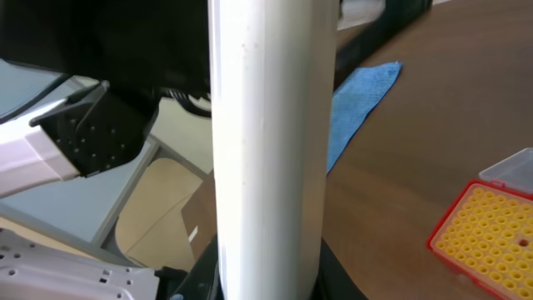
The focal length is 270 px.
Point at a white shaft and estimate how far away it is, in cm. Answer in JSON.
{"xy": [272, 36], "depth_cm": 5.2}
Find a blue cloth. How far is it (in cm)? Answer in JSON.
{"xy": [369, 82], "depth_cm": 58.6}
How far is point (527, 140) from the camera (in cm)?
31.0
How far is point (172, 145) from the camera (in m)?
1.583
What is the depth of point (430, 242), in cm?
26.7
